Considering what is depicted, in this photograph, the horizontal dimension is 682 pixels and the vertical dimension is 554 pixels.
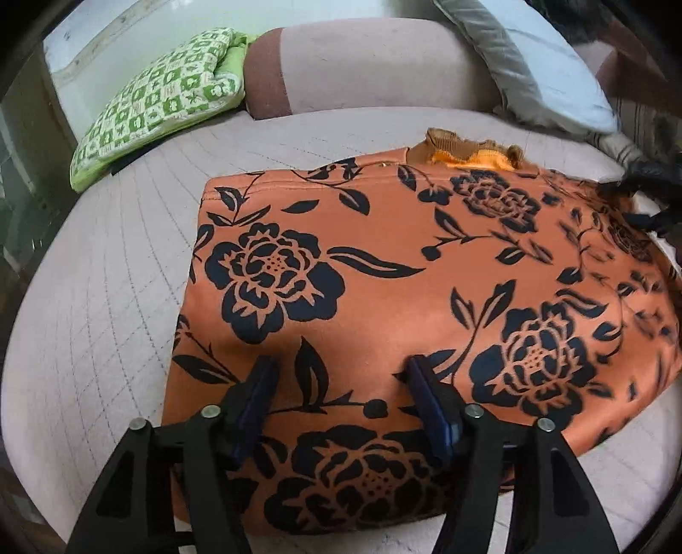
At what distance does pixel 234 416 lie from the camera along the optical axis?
7.6 cm

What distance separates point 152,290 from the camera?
0.666ft

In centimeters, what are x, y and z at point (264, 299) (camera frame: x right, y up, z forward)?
(-4.2, -0.4, 14.0)

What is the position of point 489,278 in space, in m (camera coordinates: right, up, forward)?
(0.090, 0.008, 0.140)

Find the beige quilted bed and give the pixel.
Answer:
(106,298)

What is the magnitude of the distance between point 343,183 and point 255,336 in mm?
137

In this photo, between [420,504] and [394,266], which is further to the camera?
[394,266]

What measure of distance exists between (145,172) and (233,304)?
1.517ft

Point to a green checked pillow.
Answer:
(157, 98)

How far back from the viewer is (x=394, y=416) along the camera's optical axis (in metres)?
0.106

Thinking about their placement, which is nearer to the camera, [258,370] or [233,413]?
[233,413]

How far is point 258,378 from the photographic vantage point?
97mm

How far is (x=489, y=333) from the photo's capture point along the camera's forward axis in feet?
0.402

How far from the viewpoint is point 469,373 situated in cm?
11.4

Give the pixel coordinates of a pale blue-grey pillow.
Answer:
[541, 68]

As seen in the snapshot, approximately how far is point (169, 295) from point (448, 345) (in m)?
0.222

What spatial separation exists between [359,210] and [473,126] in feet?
1.297

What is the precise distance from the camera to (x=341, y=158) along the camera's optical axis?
297mm

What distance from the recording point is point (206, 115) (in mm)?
401

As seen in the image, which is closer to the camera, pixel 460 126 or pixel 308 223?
pixel 308 223
